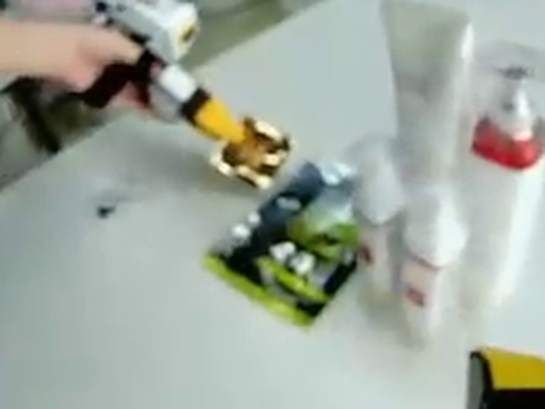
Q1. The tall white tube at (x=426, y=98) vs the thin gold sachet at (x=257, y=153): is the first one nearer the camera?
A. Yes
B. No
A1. A

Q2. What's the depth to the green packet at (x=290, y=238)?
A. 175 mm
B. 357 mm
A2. B

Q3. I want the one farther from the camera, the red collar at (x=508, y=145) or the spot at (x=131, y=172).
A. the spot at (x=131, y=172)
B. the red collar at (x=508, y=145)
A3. A

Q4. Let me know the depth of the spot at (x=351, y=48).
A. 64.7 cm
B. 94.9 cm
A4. A

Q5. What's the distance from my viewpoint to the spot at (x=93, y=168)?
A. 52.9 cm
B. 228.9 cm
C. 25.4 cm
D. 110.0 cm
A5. A

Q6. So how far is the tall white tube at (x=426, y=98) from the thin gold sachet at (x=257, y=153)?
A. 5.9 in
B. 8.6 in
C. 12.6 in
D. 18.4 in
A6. B

